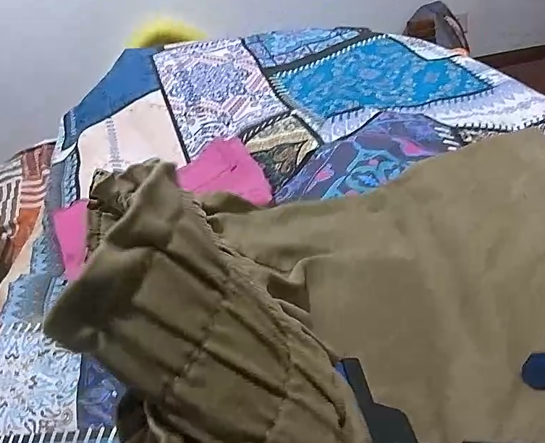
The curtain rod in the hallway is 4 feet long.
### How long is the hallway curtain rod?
4 feet

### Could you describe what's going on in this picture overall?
A crumpled olive-brown garment with a gathered, elastic-looking band lies across a colourful patchwork cover. Something bright pink is partly tucked behind it, and a plain pale wall is visible at the back. Dark parts, probably of the gripper, show at the bottom edge.

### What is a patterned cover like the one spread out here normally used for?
Covering a bed

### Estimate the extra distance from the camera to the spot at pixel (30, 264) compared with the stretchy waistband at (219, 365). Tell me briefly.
Approximately 47.4 centimetres.

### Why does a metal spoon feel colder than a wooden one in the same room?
Metal conducts heat away from your hand faster than wood does.

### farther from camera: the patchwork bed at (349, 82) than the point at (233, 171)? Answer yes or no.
yes

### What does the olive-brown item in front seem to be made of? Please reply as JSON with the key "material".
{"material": "woven fabric"}

